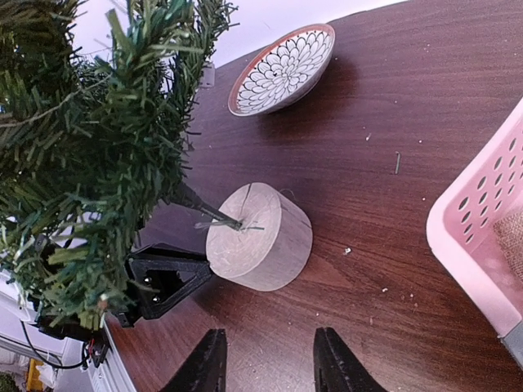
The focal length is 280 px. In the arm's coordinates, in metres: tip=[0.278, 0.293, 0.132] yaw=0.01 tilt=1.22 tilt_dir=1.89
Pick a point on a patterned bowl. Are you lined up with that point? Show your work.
Patterned bowl: at (289, 67)
Where the gripper would land if lowered straight down: (378, 353)
Offset right in the picture: about -0.025 m
Offset up in the picture: about 0.416 m
Picture right, in the arm's axes = (cos(yaw), sin(yaw)) = (cos(0.01), sin(0.01)) = (1.000, 0.010)
Picture up, in the arm's axes = (-sin(yaw), cos(yaw)) = (-0.010, 1.000)
Move = offset right * picture right + offset up * picture up = -0.025 * (1.000, 0.010) + 0.416 * (-0.010, 1.000) = (-0.029, 0.416) m
Goal = tip + move = (0.278, 0.293) + (-0.029, 0.416) = (0.249, 0.709) m
Length of the move = sqrt((-0.029)^2 + 0.416^2) = 0.417 m
Lined up (within 0.02 m)? 0.417 >= 0.02, so no
